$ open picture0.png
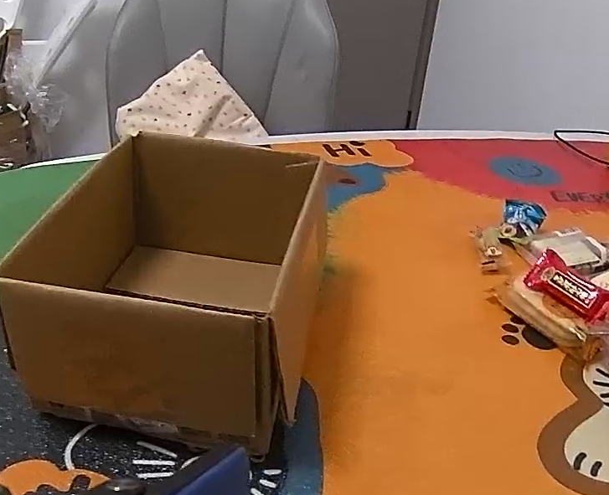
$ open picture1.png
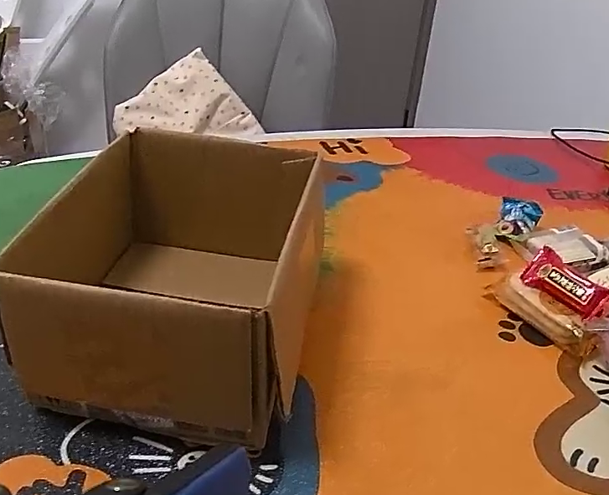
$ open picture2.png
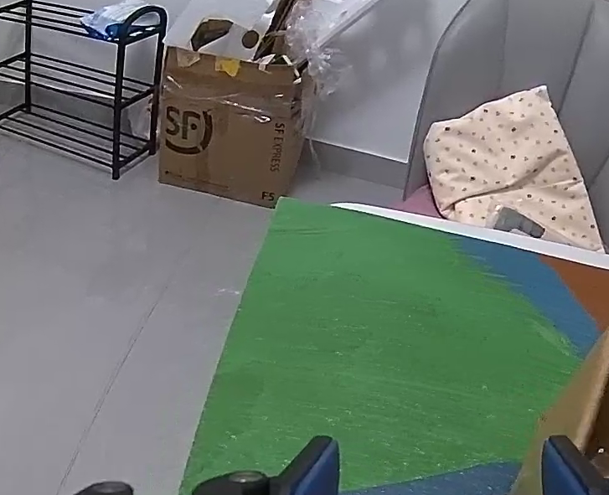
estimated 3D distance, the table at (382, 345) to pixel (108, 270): 1.32 m.
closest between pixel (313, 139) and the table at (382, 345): The table at (382, 345).
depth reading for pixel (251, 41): 1.70 m.
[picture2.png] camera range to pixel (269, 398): 0.33 m.
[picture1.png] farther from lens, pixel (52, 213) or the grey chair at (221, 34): The grey chair at (221, 34).
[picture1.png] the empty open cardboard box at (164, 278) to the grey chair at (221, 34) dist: 0.94 m.
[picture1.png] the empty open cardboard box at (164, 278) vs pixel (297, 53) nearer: The empty open cardboard box at (164, 278).
